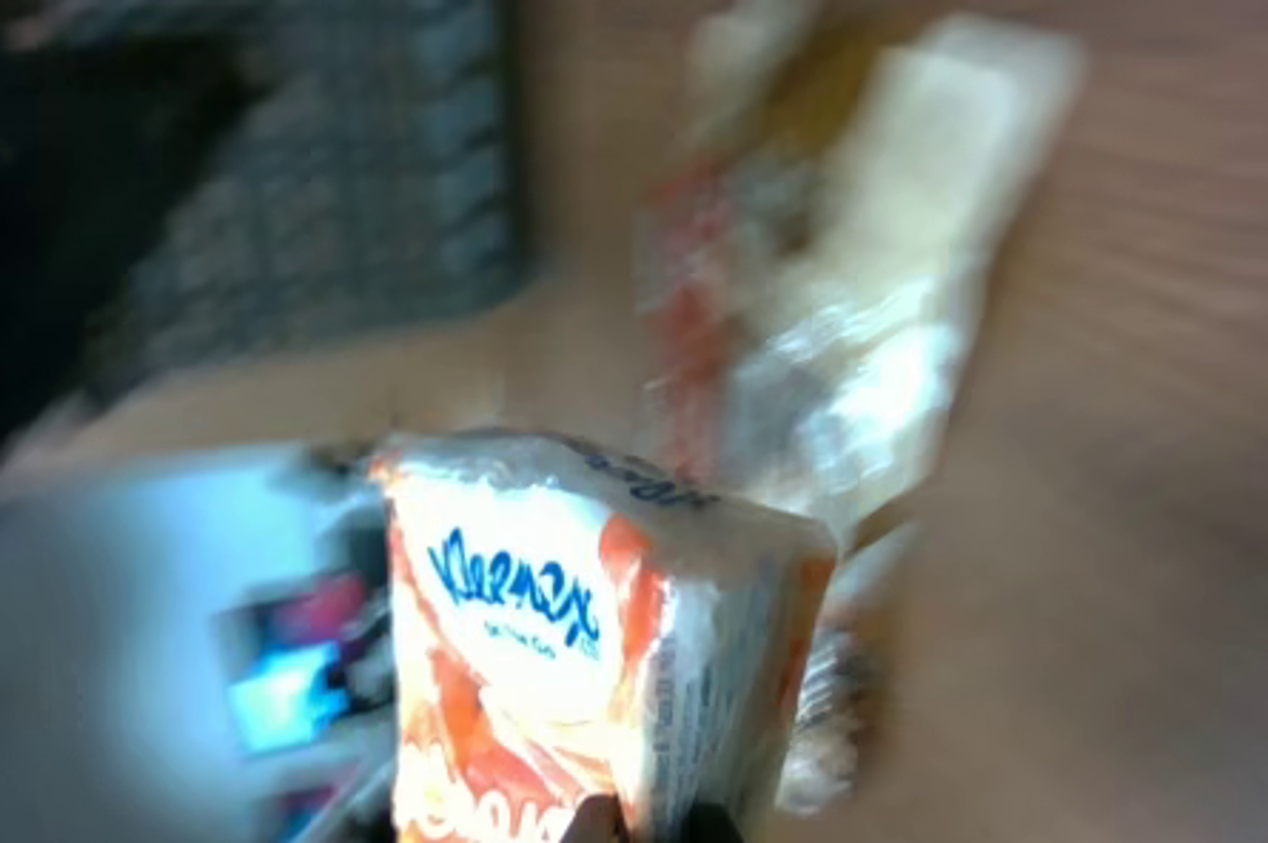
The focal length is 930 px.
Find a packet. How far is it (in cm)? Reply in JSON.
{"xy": [608, 593], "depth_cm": 9.0}
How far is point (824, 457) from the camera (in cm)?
25.5
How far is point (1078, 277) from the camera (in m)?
0.18
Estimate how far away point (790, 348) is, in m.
0.24
